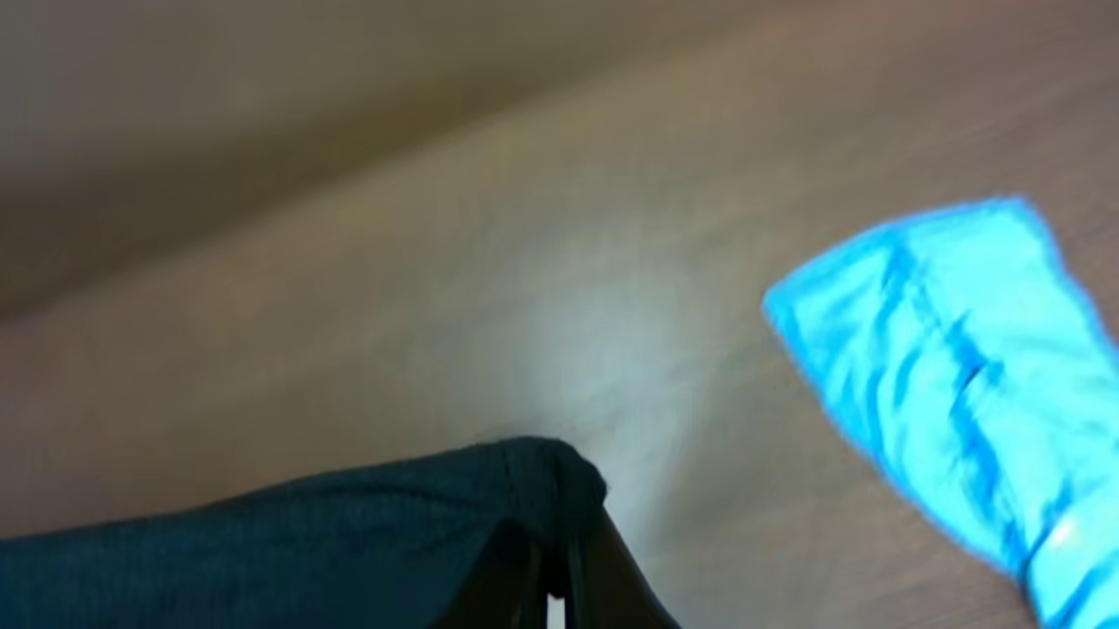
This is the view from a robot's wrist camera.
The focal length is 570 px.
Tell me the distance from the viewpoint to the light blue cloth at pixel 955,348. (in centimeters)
38.3 centimeters
